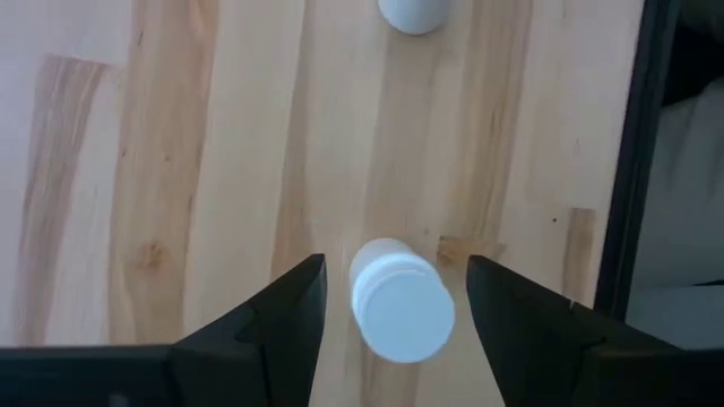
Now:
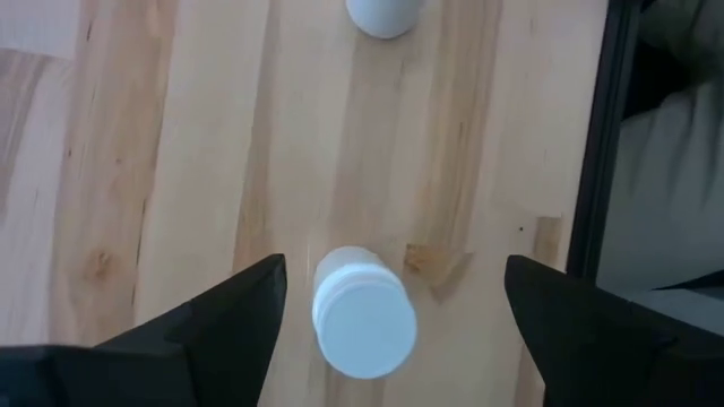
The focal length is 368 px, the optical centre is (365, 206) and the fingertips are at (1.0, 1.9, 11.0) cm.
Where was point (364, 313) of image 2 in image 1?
[403, 301]
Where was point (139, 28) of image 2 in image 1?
[184, 31]
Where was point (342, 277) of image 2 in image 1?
[378, 268]
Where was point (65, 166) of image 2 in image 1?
[119, 165]
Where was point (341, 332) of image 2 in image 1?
[381, 321]
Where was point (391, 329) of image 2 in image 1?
[430, 316]
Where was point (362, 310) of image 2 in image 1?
[401, 298]
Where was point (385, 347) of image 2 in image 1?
[423, 332]
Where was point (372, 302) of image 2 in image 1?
[410, 291]
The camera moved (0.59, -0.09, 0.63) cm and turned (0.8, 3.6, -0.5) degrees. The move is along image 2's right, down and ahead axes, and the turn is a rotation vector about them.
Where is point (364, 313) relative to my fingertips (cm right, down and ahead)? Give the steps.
In image 1: (403, 301)
Lens distortion: small
Corrected for the turn = (403, 301) rotated by (-0.8, -3.6, 0.5) degrees = (379, 306)
Parallax in x = 379 - 364 = 15 px
Pixels from centre = 379 - 365 = 14 px
Depth = (focal length * move right - pixels from centre * move ahead) / parallax = (368 * 0.59 - 14 * 0.63) / 15 = (217.12 - 8.82) / 15 = 208.3 / 15 = 13.9 cm
Right of the camera = (x - centre x) * depth / focal length = (364 - 365) * 13.9 / 368 = 0.0 cm
Down from the camera = (y - centre y) * depth / focal length = (313 - 206) * 13.9 / 368 = 4.0 cm
From the fingertips = (right, down, depth) - fingertips = (0.0, 4.0, 13.9) - (1.0, 1.9, 11.0) = (-1.0, 2.1, 2.9) cm
Between the fingers? no
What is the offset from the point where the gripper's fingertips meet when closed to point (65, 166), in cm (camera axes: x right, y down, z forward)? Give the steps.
In image 1: (119, 165)
Lens distortion: small, but there's too little parallax to triangulate reliably
Depth by eye: about 17.9 cm
Right of the camera: about -14.8 cm
Down from the camera: about -2.0 cm
From the fingertips = (right, down, depth) - fingertips = (-14.8, -2.0, 17.9) - (1.0, 1.9, 11.0) = (-15.8, -3.9, 6.9) cm
Between the fingers? no
